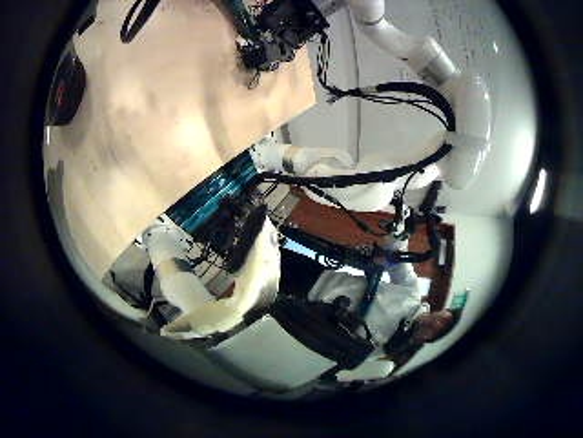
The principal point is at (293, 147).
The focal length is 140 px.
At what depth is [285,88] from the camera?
20.11 inches

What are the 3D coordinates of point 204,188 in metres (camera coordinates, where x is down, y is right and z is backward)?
(0.118, -0.257, -0.348)

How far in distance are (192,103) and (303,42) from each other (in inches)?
13.57

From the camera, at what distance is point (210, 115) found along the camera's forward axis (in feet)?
0.97

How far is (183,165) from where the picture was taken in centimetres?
25.5

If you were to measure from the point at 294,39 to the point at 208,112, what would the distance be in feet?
0.97

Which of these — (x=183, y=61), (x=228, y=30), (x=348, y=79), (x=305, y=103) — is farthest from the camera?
(x=348, y=79)

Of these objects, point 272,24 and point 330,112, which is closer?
point 272,24

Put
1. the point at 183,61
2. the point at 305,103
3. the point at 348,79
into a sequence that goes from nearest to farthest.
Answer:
the point at 183,61 → the point at 305,103 → the point at 348,79

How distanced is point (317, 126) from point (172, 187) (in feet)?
3.97

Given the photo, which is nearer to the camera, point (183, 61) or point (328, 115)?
point (183, 61)

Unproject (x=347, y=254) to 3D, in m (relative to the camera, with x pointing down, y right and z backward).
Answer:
(0.516, 0.260, -0.535)

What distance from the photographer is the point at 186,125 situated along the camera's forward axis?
0.828 ft

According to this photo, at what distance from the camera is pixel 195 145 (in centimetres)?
27.6

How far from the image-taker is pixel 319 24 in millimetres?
281

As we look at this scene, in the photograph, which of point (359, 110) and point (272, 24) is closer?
point (272, 24)

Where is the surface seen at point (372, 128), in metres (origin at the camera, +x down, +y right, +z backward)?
(-0.158, 0.641, -1.019)

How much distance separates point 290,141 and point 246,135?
1.19 meters

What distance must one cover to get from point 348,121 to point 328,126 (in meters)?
0.20

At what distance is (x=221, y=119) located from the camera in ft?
1.06

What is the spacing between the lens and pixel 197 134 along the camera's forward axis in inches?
10.90

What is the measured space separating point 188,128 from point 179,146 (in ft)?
0.15

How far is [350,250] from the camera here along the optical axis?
0.54m
